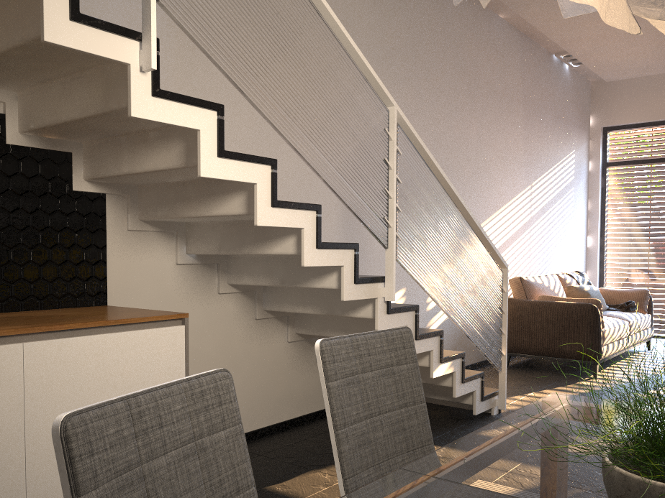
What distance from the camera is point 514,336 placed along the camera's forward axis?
6.22 m

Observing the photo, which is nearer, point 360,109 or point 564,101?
point 360,109

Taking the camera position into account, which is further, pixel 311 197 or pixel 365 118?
pixel 311 197

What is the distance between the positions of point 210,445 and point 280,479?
7.11 ft

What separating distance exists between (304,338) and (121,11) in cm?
218

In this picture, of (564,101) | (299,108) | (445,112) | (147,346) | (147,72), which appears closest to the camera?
(147,72)

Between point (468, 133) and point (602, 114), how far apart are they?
3879mm

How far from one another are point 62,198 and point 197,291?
0.91 m

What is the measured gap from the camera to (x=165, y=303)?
3.31 meters

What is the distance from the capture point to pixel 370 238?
15.7 ft

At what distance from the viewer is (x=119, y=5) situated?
3.12 m

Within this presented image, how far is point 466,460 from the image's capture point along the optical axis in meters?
1.29

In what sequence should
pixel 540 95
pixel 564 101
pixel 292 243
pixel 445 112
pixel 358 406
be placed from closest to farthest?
pixel 358 406
pixel 292 243
pixel 445 112
pixel 540 95
pixel 564 101

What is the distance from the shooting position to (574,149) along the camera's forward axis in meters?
8.57

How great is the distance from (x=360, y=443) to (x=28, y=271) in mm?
1793

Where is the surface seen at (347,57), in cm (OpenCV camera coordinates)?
(7, -88, 298)

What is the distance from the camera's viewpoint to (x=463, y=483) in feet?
3.82

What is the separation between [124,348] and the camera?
95.0 inches

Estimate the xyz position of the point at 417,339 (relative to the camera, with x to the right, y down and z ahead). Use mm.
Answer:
(476, 511, 3571)

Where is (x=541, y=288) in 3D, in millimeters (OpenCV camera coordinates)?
(2102, 400, 6419)

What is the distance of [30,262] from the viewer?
2731 millimetres

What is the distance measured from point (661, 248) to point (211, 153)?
795 cm
